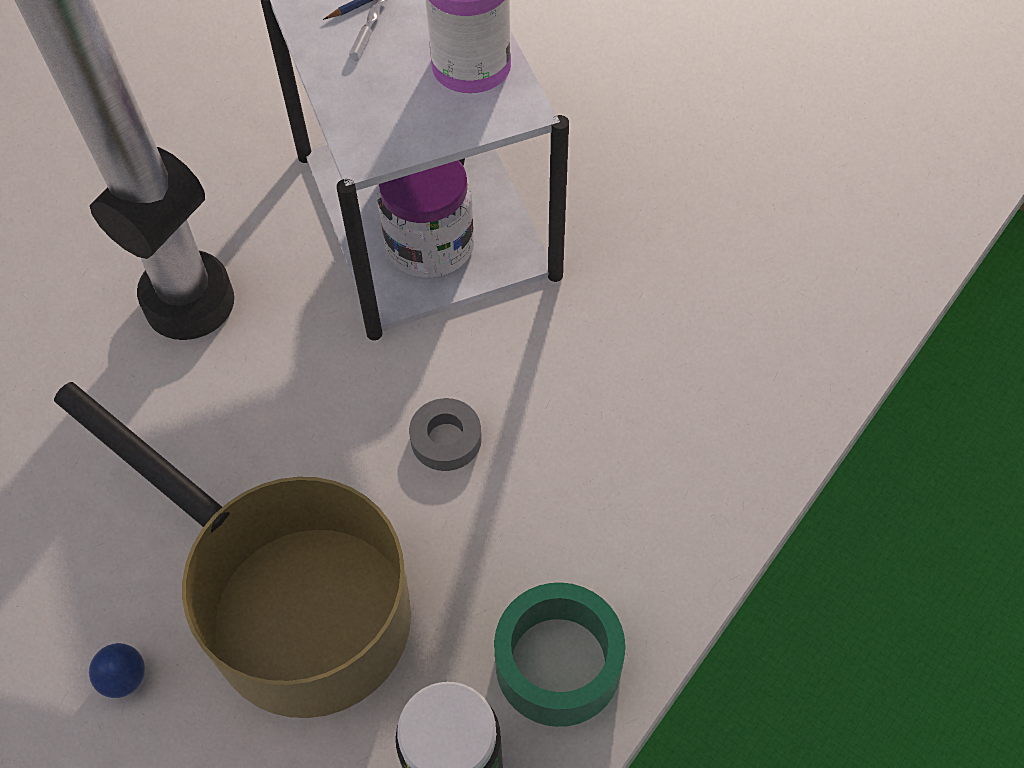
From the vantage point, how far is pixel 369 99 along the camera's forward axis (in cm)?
104.1

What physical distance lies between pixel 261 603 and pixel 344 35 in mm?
492

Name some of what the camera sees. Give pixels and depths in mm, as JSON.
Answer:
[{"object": "pot", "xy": [281, 580], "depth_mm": 1047}]

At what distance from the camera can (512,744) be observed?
3.209 ft

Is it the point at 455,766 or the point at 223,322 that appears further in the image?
the point at 223,322

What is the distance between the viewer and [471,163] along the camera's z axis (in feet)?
4.175

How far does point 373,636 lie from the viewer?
3.349ft

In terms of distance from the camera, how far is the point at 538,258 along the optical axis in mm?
1210

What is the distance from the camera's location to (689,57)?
1.359m

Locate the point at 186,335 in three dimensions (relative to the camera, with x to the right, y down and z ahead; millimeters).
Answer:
(-306, -46, 1166)

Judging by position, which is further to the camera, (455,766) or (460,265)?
(460,265)

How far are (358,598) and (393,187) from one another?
0.370 m

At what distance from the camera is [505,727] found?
3.232 feet

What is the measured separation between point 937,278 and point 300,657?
2.282 ft

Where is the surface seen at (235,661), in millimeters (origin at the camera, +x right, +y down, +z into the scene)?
(-225, 226, 1011)

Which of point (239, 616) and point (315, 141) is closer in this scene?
point (239, 616)

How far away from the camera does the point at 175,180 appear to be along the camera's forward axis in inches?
41.21

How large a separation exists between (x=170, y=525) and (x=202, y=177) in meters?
0.392
